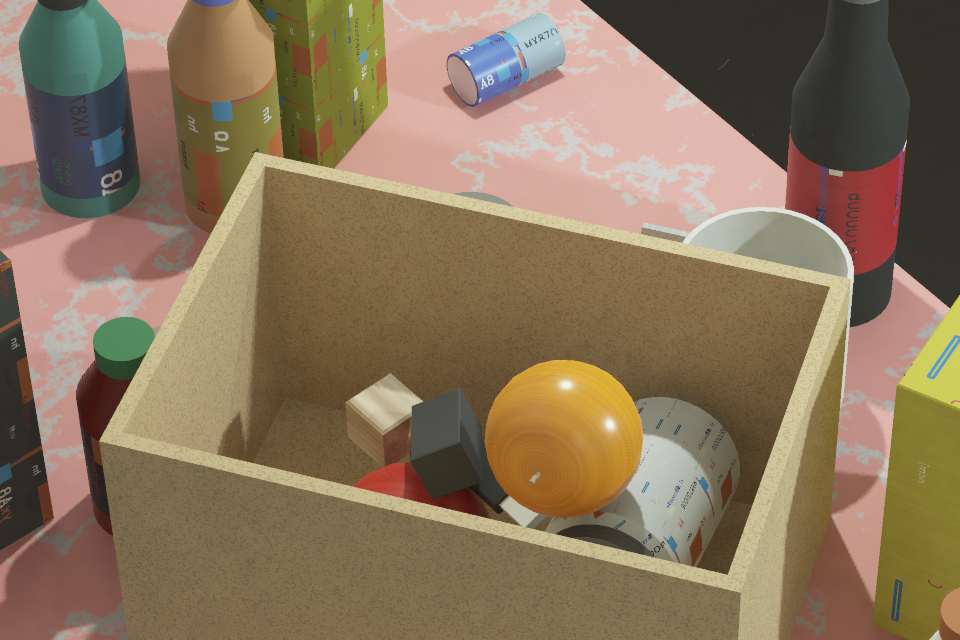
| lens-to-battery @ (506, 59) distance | 1.93 meters |
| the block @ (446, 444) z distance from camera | 1.60 meters |
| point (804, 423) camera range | 1.55 meters |
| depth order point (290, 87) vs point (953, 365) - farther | Point (290, 87) |
